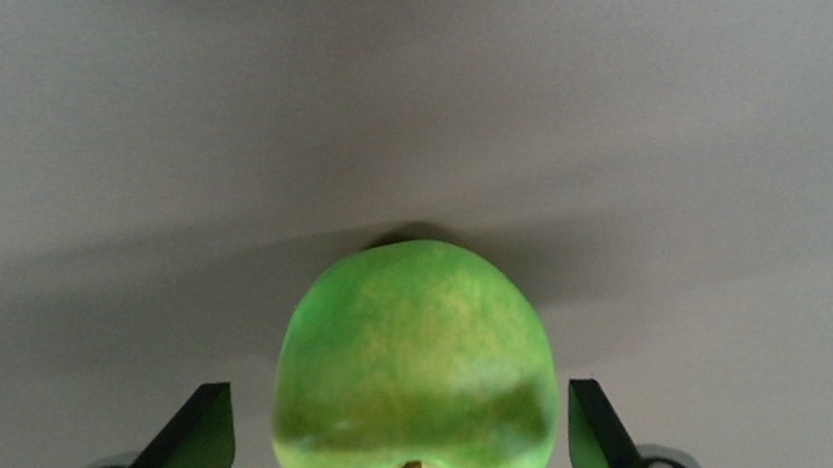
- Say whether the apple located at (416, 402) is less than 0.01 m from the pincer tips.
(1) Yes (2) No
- 2
